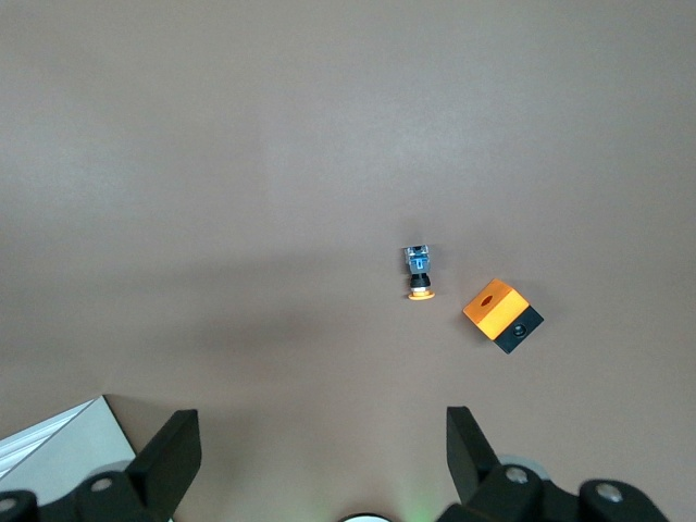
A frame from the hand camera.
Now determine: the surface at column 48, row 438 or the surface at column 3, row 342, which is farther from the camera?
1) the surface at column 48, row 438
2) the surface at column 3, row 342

2

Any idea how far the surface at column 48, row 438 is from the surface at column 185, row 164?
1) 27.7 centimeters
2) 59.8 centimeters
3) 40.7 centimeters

3

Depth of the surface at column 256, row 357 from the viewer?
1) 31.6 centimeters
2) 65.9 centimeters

2

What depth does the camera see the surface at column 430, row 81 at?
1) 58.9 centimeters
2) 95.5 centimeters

1

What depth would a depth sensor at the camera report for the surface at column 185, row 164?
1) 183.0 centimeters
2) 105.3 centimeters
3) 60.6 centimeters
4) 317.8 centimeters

3

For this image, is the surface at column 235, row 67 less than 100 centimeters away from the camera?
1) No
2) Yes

2

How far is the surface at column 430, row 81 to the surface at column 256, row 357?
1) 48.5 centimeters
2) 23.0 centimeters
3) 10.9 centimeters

1

